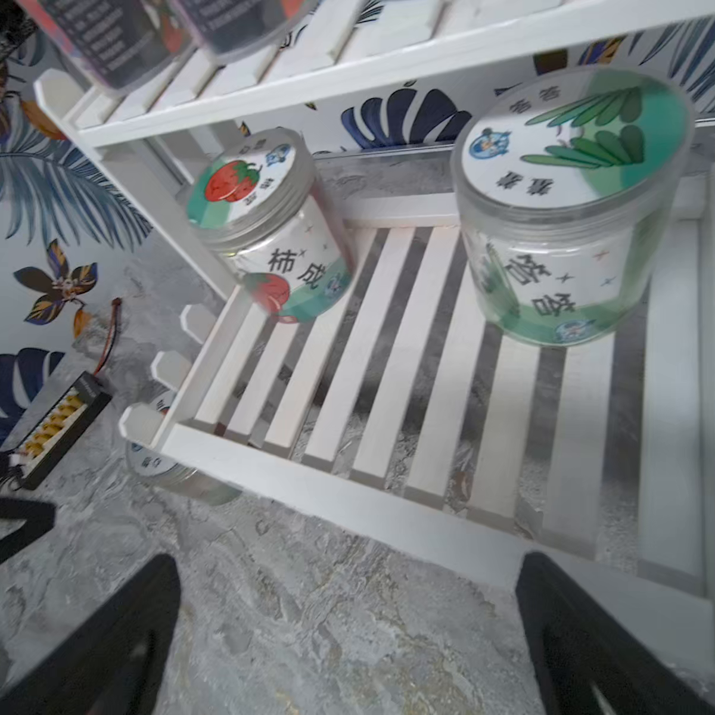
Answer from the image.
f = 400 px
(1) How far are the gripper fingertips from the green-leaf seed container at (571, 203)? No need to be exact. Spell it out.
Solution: thirteen centimetres
